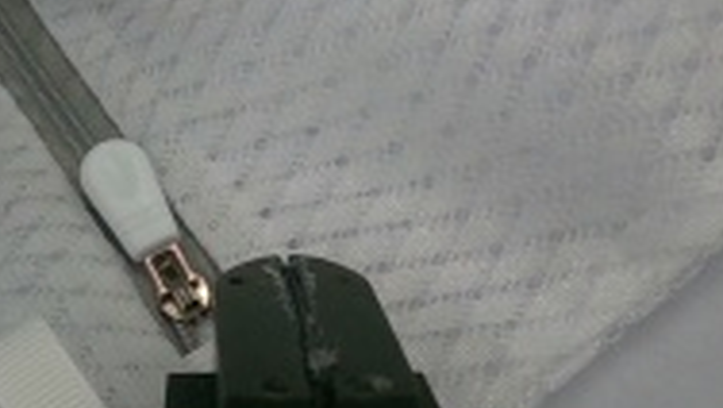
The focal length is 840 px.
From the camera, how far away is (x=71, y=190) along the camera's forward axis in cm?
12.6

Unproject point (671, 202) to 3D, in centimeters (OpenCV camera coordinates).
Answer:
(4.2, 0.0, 12.3)

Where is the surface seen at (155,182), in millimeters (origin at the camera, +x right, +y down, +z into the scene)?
(-31, -3, 123)

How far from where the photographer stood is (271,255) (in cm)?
10.9

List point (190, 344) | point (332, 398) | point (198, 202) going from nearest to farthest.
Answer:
point (332, 398) → point (190, 344) → point (198, 202)

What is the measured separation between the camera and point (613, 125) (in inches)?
5.03

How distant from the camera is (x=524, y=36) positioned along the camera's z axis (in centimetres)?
13.7

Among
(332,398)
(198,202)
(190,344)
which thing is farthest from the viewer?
(198,202)

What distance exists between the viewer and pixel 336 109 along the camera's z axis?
0.132 m

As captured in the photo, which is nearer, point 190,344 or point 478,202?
point 190,344

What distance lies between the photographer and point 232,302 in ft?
0.296

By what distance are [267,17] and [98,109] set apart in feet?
0.104

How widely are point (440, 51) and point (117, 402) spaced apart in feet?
0.243

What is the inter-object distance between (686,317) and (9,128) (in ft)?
0.343

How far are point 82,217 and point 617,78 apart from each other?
3.21 inches

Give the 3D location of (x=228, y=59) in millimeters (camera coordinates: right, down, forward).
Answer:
(-22, -23, 137)

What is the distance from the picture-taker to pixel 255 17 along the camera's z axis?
0.464 feet

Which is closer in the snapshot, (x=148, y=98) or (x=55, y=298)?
(x=55, y=298)

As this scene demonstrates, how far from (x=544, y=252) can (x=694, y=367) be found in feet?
0.078

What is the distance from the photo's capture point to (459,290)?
0.117 meters

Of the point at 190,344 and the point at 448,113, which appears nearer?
the point at 190,344

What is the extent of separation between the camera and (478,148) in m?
0.127
